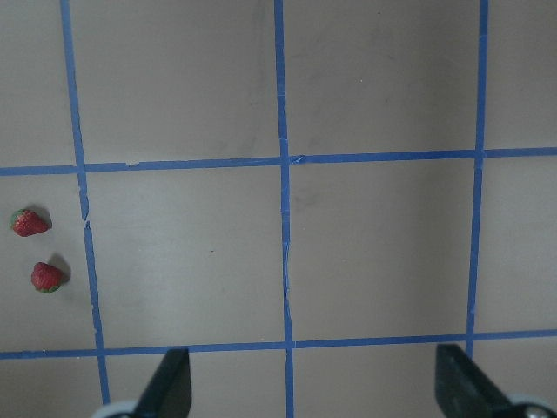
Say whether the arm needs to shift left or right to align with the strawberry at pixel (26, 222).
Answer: Left
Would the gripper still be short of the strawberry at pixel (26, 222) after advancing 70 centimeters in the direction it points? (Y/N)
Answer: N
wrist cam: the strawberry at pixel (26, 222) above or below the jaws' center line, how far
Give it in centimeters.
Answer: Up 1.1 centimeters
